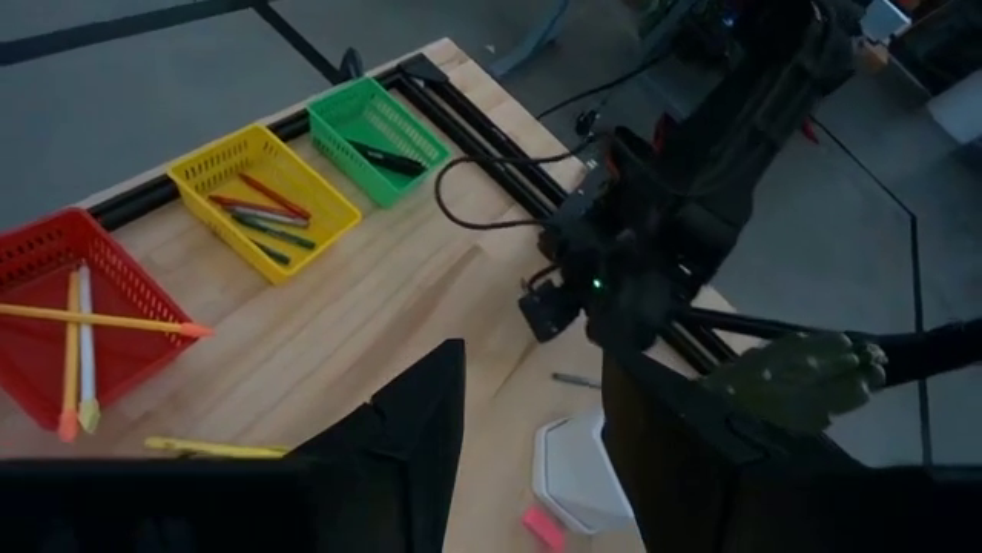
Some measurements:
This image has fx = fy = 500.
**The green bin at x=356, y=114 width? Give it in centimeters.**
15.3

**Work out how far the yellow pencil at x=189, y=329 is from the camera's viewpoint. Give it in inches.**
15.5

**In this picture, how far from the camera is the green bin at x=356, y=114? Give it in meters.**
0.660

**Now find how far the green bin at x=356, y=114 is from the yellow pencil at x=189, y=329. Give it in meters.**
0.377

